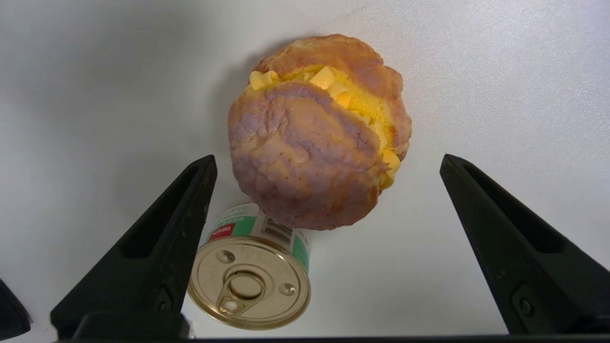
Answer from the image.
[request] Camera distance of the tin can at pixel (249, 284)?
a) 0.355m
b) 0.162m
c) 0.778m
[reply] b
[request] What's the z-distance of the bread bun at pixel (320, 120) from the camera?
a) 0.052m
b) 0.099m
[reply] b
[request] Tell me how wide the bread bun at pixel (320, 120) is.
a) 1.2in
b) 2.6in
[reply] b
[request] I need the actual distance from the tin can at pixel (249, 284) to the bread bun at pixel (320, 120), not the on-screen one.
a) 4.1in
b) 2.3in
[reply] a
